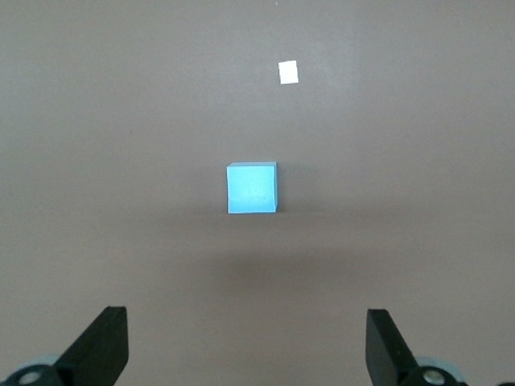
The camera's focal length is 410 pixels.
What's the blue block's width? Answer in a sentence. The blue block has a width of 0.063m.
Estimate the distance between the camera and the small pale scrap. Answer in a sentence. The small pale scrap appears at a camera distance of 0.554m.
